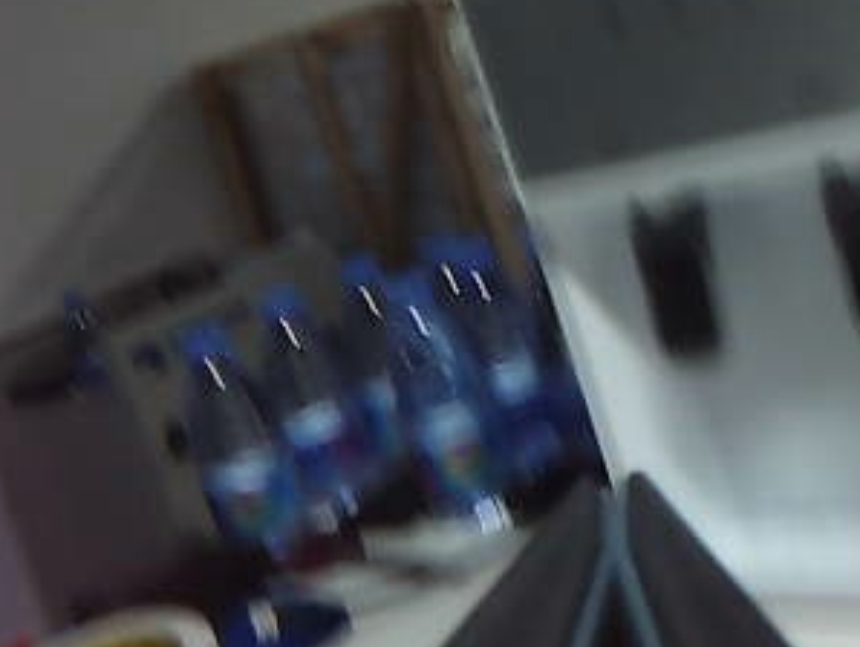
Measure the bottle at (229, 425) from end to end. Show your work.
Real span ≈ 17.1 cm
Endpoints: (195, 328), (277, 560)
Span in pixels = √((277 - 195)² + (560 - 328)²) = 246 px
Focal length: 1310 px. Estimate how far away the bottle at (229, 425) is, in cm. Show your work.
Depth = focal length · real span / span in pixels = 1310 · 17.1 / 246 = 91.1 cm
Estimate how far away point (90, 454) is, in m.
2.169
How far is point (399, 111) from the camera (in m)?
2.562
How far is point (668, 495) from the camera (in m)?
0.695
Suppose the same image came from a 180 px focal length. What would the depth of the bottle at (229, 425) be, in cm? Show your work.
Depth = focal length · real span / span in pixels = 180 · 17.1 / 246 = 12.5 cm
